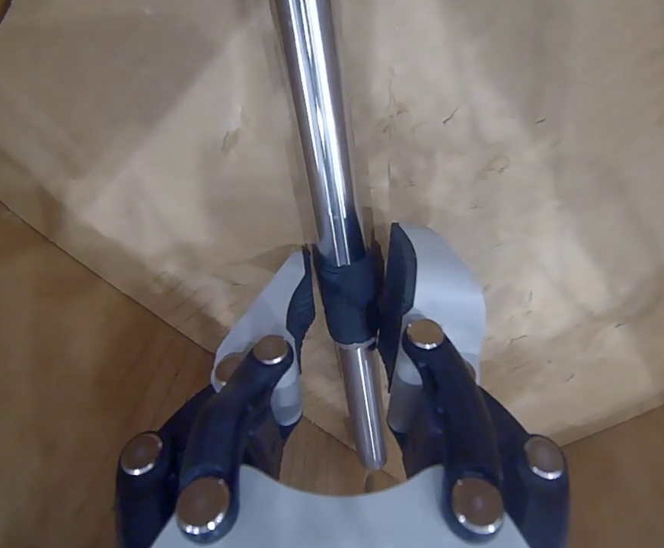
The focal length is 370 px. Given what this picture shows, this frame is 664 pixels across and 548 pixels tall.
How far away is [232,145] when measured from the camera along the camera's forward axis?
110 millimetres

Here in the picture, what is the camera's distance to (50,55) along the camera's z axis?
0.10 meters

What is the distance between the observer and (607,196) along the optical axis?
11.4 cm

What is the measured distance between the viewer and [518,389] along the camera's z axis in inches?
6.85

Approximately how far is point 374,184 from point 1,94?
0.12m

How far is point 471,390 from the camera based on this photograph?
0.07 m

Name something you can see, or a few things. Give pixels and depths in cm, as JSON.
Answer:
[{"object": "bare box floor", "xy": [568, 138], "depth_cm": 10.3}, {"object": "shiny metal rod", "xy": [307, 62], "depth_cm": 8.2}]

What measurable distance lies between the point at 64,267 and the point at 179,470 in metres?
0.11

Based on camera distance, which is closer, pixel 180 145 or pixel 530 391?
pixel 180 145

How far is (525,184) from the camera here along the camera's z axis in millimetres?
113

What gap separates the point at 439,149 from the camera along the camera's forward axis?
0.352ft

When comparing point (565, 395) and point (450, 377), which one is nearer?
point (450, 377)

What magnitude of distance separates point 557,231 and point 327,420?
0.15m

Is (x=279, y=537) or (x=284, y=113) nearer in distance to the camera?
(x=279, y=537)

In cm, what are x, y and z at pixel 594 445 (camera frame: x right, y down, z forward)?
(13.4, 9.0, 18.5)

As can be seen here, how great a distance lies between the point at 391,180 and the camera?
11.5cm

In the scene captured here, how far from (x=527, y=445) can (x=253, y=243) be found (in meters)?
0.10

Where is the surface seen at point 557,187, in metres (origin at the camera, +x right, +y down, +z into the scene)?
(0.074, -0.027, 0.113)
